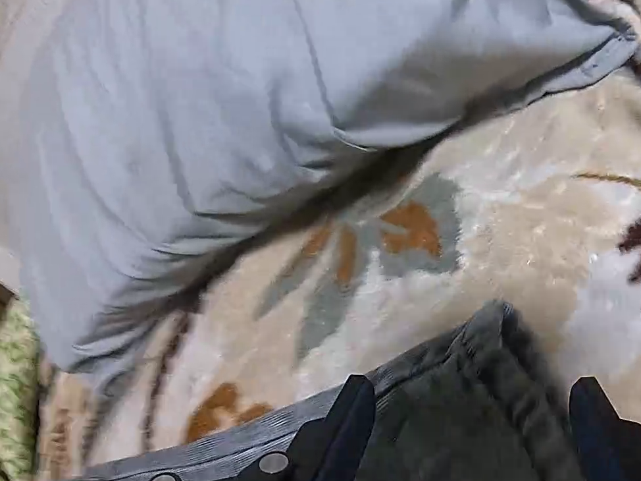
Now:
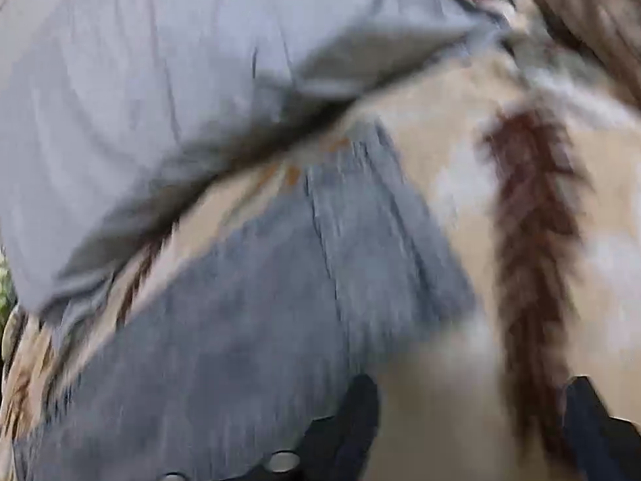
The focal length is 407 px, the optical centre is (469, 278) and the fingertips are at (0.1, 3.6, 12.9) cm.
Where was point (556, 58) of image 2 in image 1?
out of view
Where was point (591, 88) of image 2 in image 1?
out of view
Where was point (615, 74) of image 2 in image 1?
out of view
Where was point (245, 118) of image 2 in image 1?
[269, 181]
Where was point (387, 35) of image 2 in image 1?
[476, 49]
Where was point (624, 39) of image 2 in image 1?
out of view
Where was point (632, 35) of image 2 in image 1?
out of view
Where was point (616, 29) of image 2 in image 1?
out of view
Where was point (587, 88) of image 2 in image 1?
out of view
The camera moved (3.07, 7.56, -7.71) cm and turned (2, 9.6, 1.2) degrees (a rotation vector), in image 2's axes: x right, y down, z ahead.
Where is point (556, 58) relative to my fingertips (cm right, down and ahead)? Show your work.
In image 1: out of view, so can't triangulate
Depth ≈ 25.4 cm
Right of the camera ≈ 6.2 cm
Down from the camera ≈ -15.5 cm
From the fingertips = (right, down, depth) - fingertips = (6.2, -15.5, 25.4) - (0.1, 3.6, 12.9) = (6.1, -19.1, 12.5) cm
Between the fingers? no
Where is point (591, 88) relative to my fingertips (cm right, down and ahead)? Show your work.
In image 1: out of view, so can't triangulate
Depth ≈ 23.0 cm
Right of the camera ≈ 7.8 cm
Down from the camera ≈ -12.0 cm
From the fingertips = (right, down, depth) - fingertips = (7.8, -12.0, 23.0) - (0.1, 3.6, 12.9) = (7.7, -15.6, 10.1) cm
Between the fingers? no
